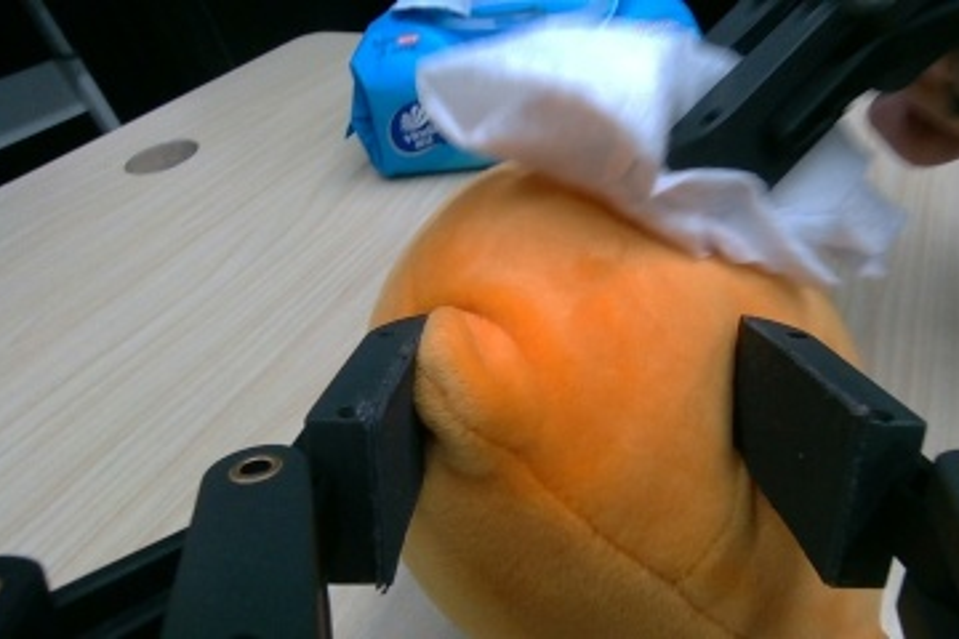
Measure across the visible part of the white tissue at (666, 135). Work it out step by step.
True size ≈ 3.3 cm
Opposite edges: (629, 215), (708, 46)
Size in the image = √((708 − 629)² + (215 − 46)²) = 187 px
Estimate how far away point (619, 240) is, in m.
0.107
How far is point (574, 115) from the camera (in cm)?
9.1
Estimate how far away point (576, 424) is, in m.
0.084
